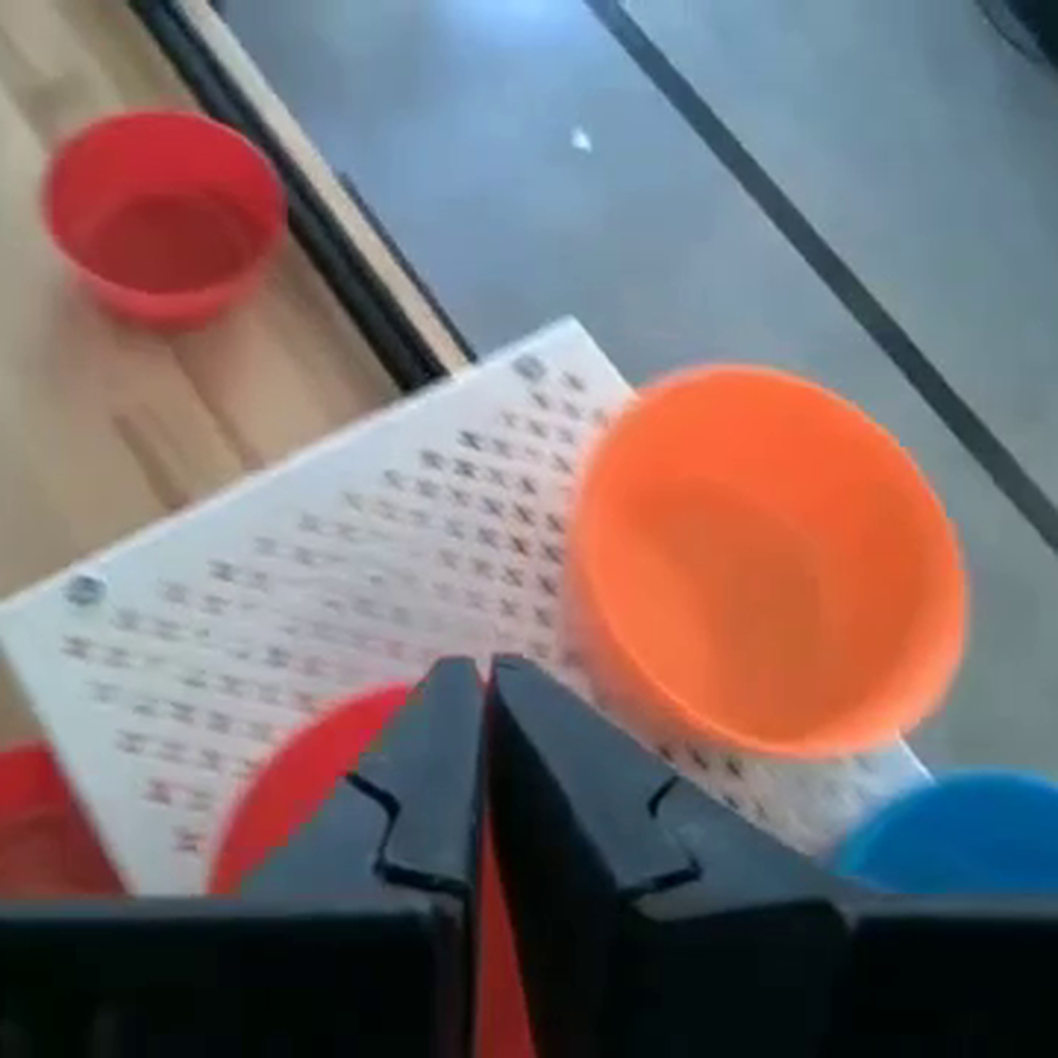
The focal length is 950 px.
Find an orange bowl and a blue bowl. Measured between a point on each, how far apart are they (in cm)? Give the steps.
Orange bowl: pixel (765, 559), depth ≈ 31.7 cm
Blue bowl: pixel (985, 833), depth ≈ 27.2 cm
Gap across the image ≈ 9.1 cm
Depth gap = 31.7 − 27.2 = 4.5 cm
Straight-line distance = √(gap across the image² + depth gap²) = √(9.1² + 4.5²) = 10.2 cm
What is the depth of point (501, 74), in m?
1.884
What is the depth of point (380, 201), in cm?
170.4
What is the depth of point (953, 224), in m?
1.958
